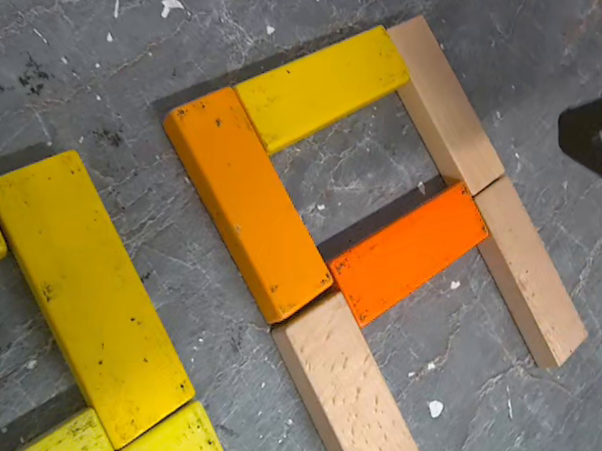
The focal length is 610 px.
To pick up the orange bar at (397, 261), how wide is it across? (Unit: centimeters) Around 2.9 cm, I'd say.
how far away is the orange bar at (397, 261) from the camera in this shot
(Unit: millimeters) 268 mm or so.
